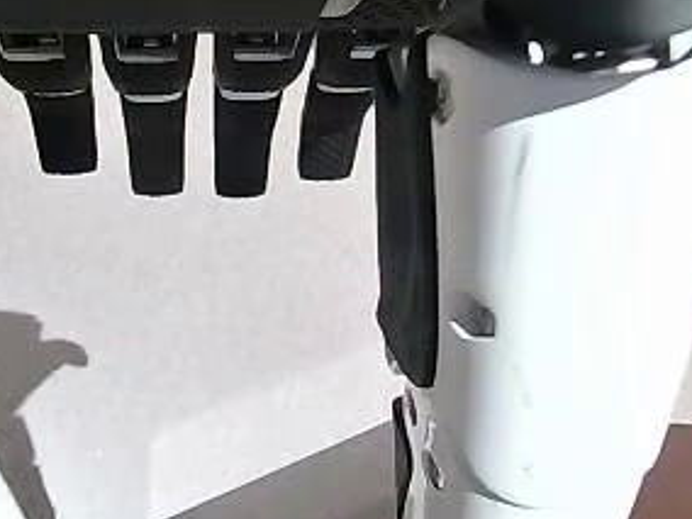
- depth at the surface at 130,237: 24.3 inches
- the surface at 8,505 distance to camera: 20.5 inches
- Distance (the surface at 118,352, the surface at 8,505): 5.3 inches
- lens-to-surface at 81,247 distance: 23.4 inches
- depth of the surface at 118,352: 23.1 inches
